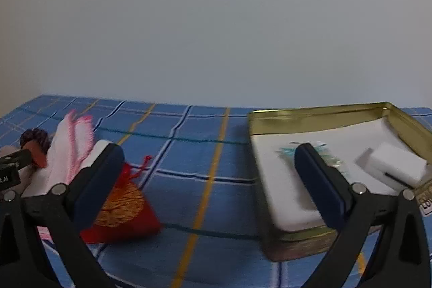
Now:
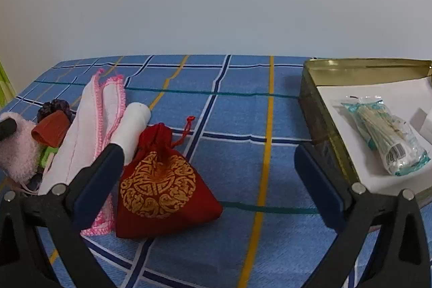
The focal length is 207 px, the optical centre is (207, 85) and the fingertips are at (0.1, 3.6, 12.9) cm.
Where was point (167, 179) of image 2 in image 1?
[120, 199]
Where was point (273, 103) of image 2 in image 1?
[221, 148]
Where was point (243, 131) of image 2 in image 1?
[191, 170]
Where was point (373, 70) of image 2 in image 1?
[320, 117]
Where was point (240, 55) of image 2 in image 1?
[200, 106]
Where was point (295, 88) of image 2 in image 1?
[243, 136]
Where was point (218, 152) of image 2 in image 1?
[167, 186]
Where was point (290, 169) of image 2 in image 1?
[227, 202]
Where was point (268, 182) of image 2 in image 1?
[206, 211]
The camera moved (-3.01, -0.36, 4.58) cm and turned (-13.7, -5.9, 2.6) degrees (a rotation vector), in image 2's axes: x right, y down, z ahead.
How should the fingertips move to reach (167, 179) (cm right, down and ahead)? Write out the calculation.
Match in image 1: (120, 199)
Lens distortion: too large to triangulate
Depth ≈ 14.2 cm
Right of the camera ≈ -3.1 cm
Down from the camera ≈ 7.1 cm
Offset = (right, down, depth) - fingertips = (-3.1, 7.1, 14.2) - (0.1, 3.6, 12.9) = (-3.2, 3.5, 1.3) cm
If I closed now, would that point be between the fingertips? no
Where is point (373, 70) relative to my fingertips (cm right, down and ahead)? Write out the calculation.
Match in image 1: (320, 117)
Lens distortion: too large to triangulate
Depth ≈ 22.4 cm
Right of the camera ≈ 23.5 cm
Down from the camera ≈ -2.1 cm
Offset = (right, down, depth) - fingertips = (23.5, -2.1, 22.4) - (0.1, 3.6, 12.9) = (23.4, -5.7, 9.5) cm
If I closed now, would that point be between the fingertips? no
